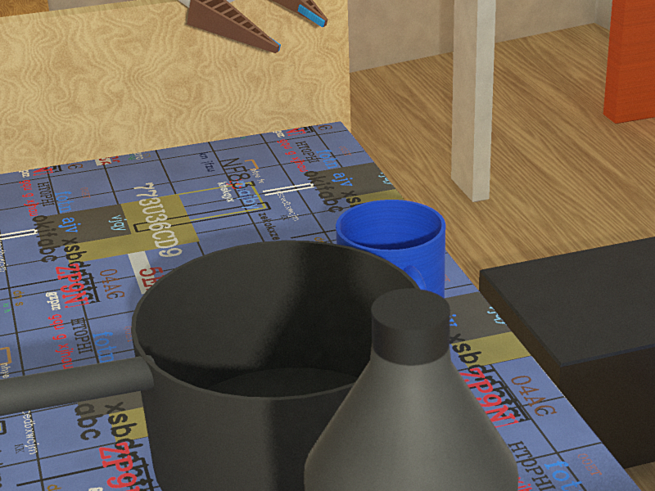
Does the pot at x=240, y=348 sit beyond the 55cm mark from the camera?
yes

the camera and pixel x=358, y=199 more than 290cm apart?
no

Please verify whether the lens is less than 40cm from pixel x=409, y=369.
no

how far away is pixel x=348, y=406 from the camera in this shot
49.6cm

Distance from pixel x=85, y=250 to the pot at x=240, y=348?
26.7cm

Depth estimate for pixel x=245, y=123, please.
137.4cm

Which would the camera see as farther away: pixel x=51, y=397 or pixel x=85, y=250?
pixel x=85, y=250

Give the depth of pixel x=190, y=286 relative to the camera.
91.4cm

